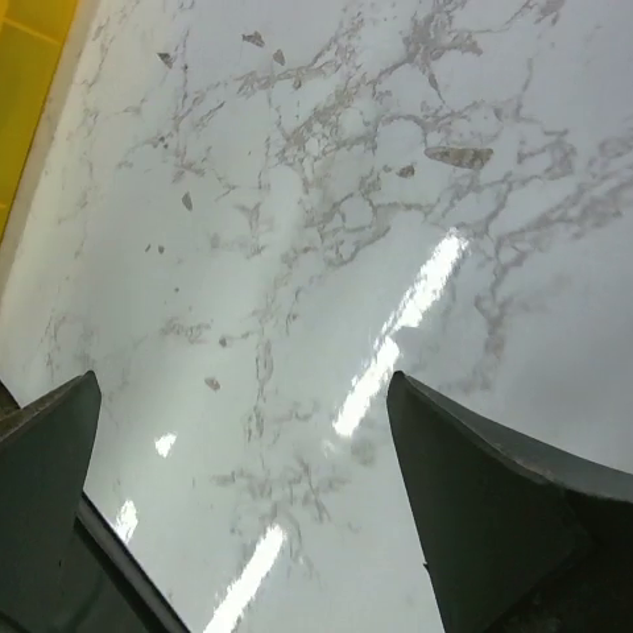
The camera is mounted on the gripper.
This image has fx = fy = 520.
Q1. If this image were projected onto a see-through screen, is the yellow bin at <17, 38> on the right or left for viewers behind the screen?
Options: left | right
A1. right

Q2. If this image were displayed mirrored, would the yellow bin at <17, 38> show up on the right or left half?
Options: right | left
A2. right

